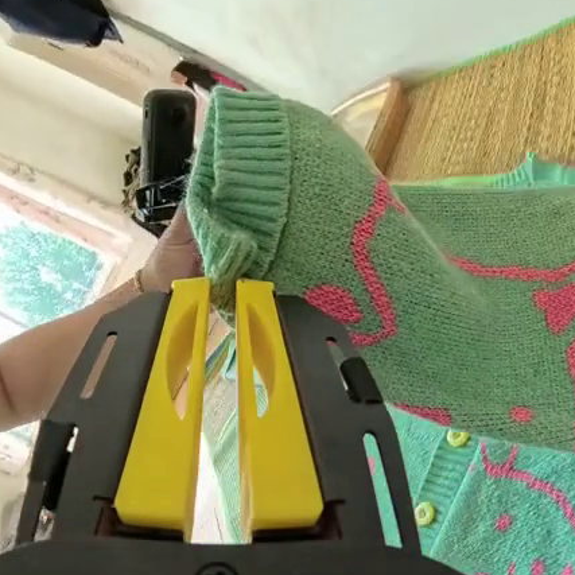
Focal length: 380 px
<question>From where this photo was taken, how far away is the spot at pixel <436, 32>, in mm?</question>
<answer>649 mm.</answer>
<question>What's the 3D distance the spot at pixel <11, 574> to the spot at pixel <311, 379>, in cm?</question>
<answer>7.1 cm.</answer>
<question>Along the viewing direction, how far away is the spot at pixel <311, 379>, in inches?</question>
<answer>3.4 in.</answer>
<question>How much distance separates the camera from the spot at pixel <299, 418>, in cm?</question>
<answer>7.8 cm.</answer>
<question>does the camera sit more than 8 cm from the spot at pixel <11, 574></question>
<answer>No.</answer>
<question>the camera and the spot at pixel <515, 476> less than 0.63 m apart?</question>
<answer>Yes.</answer>
